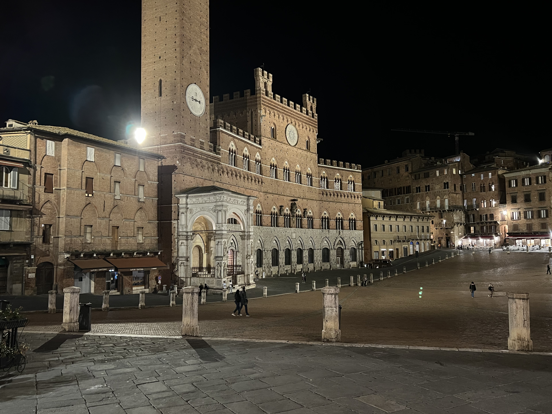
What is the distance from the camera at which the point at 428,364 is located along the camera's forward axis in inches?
342

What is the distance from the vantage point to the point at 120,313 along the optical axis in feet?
64.8

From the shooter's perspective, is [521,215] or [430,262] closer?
[430,262]

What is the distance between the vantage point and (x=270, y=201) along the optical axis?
154ft

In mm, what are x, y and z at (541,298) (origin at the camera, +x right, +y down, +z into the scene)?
(16528, 5716, 25398)

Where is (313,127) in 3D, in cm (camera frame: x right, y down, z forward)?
(515, -1088, 5600)

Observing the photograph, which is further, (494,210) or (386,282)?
(494,210)

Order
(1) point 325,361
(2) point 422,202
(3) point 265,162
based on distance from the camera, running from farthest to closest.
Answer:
(2) point 422,202 → (3) point 265,162 → (1) point 325,361

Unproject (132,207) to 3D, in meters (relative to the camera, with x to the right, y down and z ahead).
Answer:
(-10.50, 0.04, 30.17)

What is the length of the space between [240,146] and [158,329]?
3014cm

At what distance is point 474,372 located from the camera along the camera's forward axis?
813 centimetres

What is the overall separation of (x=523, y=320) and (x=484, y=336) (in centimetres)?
355

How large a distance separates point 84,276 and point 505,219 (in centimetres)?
6498

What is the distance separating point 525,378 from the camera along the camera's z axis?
7.77 meters

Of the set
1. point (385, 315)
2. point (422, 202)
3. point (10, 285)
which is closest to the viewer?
point (385, 315)

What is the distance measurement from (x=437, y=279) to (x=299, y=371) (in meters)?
35.9

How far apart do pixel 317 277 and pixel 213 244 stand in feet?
49.6

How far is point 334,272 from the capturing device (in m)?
50.3

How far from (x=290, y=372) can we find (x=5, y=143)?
24546 mm

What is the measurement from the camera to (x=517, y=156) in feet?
259

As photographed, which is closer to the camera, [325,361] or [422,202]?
[325,361]

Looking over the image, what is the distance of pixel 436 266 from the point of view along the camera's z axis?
49.4 metres

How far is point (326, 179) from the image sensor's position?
188 ft
